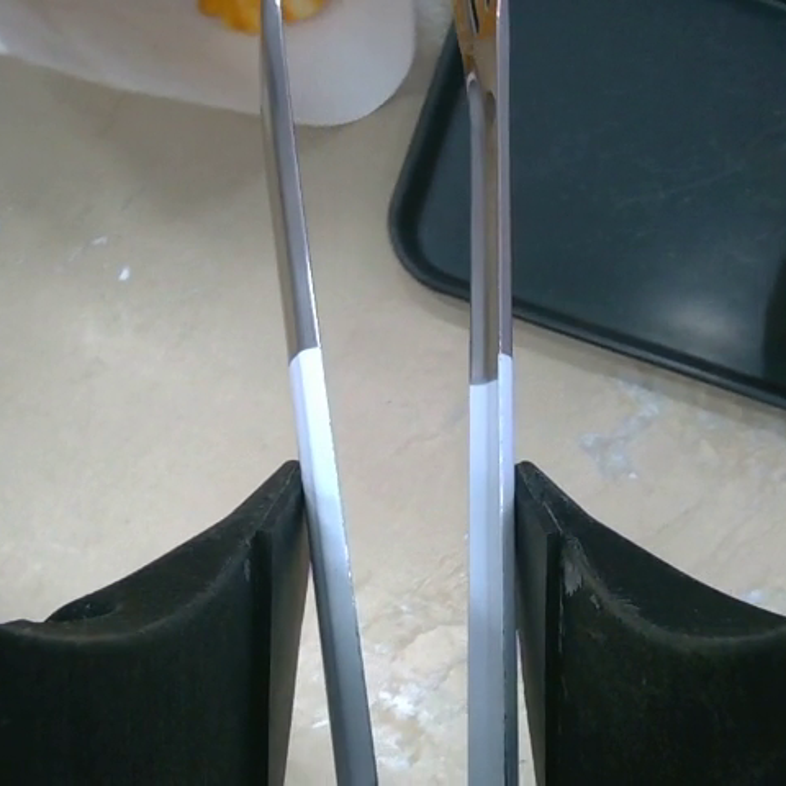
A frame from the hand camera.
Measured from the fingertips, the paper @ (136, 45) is 26.1 centimeters away.
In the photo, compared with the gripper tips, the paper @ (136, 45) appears higher.
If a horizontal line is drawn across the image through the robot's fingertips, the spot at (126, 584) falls below it.
